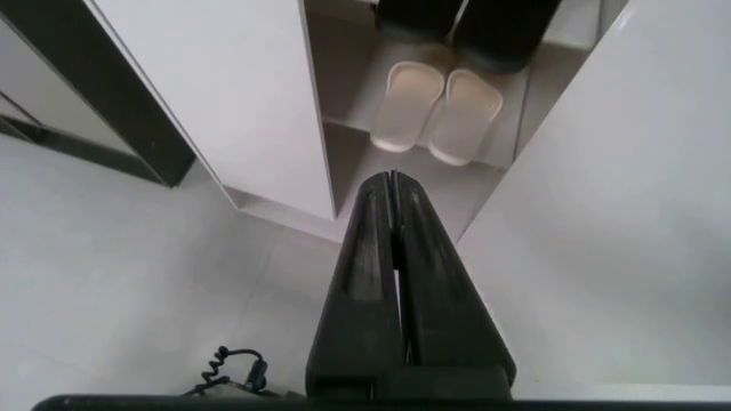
the surface at x=330, y=61 z distance from camera (mm) = 651
the surface at x=314, y=293 depth estimate (mm) = 851
the surface at x=326, y=206 camera distance (mm) = 772
